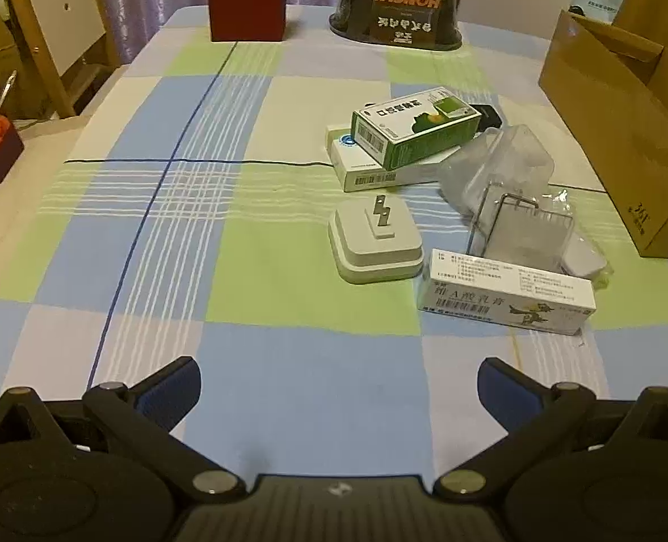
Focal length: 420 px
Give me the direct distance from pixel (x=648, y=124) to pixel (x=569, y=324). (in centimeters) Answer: 22.6 cm
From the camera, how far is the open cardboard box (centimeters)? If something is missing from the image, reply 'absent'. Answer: 30.0 cm
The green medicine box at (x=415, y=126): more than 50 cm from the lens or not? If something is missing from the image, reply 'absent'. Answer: no
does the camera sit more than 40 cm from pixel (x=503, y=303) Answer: no
